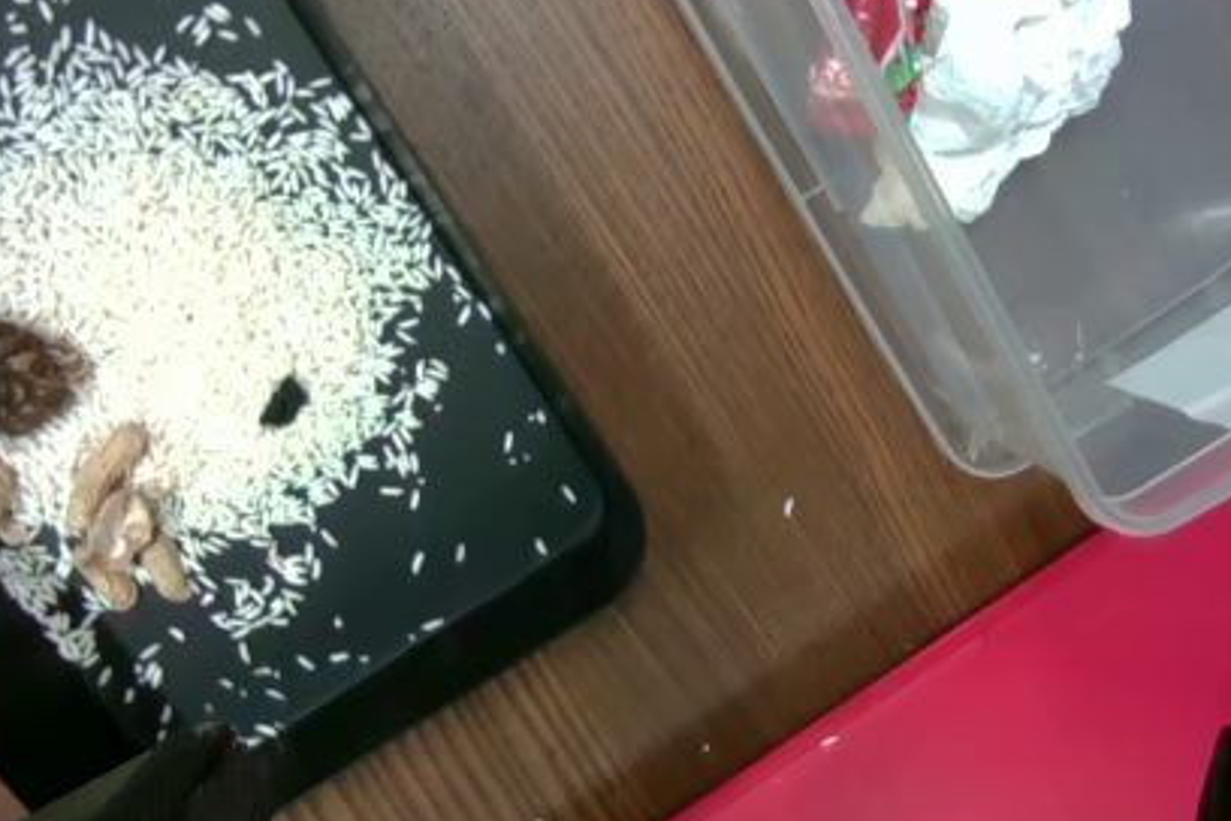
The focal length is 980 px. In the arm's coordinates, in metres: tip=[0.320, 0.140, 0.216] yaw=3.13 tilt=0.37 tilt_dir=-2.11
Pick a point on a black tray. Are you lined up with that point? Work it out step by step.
Black tray: pixel (52, 725)
Where the gripper would land: (600, 438)
Error right in the image ≈ -0.166 m
Error up in the image ≈ -0.086 m
Image right, in the arm's axes = (cos(yaw), sin(yaw)) = (cos(3.13), sin(3.13)) = (-1.000, 0.012)
Image up, in the arm's axes = (-sin(yaw), cos(yaw)) = (-0.012, -1.000)
Move = error right × image right + error up × image up = -0.166 × (-1.000, 0.012) + (-0.086) × (-0.012, -1.000) = (0.167, 0.084) m
Target = tip + move = (0.320, 0.140) + (0.167, 0.084) = (0.487, 0.224) m
Distance to move = √(0.167² + 0.084²) = 0.187 m
Lined up (within 0.02 m)? 0.187 ≥ 0.02, so no
